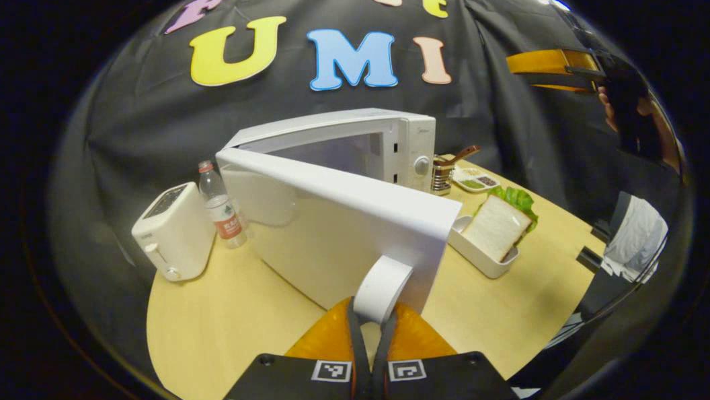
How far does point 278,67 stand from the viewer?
0.57m

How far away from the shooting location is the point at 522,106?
722 mm

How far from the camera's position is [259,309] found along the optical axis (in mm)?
314

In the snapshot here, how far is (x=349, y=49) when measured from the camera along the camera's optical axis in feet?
2.07

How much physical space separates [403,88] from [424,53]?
0.824 feet

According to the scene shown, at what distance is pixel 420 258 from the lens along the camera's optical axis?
0.11m

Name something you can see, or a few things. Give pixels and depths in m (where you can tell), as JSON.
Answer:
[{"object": "small white tray", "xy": [478, 255], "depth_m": 0.352}, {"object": "water bottle", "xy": [219, 201]}, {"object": "white toaster", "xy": [173, 235]}, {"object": "divided dish", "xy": [476, 180], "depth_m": 0.677}, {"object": "white microwave", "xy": [370, 141], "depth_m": 0.509}, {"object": "metal utensil holder", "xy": [441, 174], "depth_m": 0.585}]

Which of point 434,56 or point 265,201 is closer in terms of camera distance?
point 265,201

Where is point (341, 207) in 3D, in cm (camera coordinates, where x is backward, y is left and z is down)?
(-13.5, 0.9, 0.5)

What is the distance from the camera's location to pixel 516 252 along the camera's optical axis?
1.072 ft

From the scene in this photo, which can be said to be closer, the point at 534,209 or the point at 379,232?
the point at 379,232

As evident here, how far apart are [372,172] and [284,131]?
273 millimetres

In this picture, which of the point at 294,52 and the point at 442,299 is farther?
the point at 294,52

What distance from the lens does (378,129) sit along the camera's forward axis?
1.398ft

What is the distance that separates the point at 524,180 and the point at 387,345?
1.22 m

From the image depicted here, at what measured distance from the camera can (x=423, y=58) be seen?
73.4 centimetres

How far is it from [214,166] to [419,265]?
0.71 metres

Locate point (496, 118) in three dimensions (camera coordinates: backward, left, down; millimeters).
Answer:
(-914, -763, -524)
